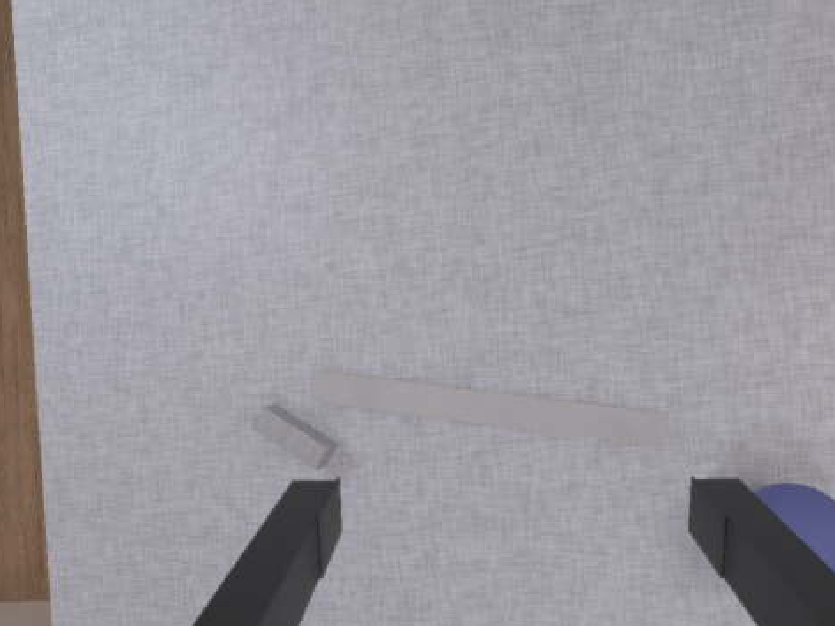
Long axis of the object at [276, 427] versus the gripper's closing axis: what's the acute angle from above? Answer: 30°.
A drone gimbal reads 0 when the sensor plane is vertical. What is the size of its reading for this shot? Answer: 76°.
